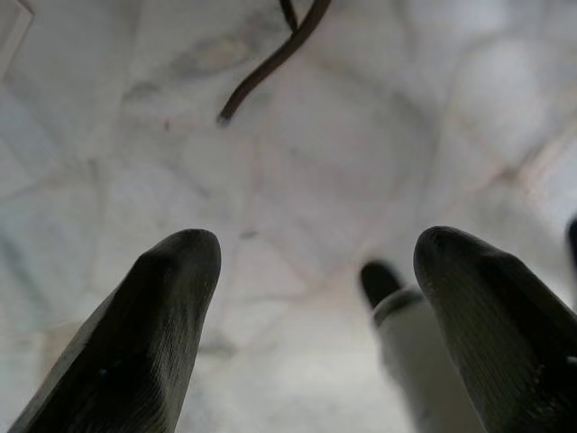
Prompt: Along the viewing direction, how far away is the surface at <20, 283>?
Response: About 0.853 m.

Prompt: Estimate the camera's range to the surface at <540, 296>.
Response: About 0.064 m.

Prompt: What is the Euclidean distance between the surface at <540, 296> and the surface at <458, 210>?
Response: About 0.591 m.

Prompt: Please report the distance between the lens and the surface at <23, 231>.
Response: About 0.848 m.

